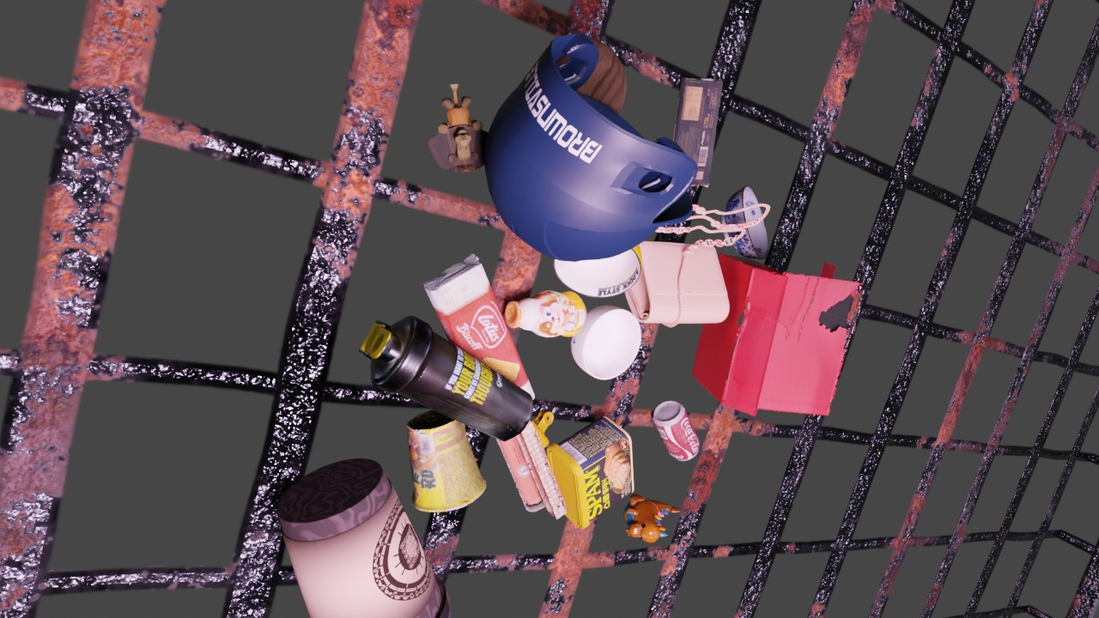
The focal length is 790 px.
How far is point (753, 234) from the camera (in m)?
1.183
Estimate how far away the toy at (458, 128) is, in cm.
91.6
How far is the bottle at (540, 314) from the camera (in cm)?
105.5
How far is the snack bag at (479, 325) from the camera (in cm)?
102.9
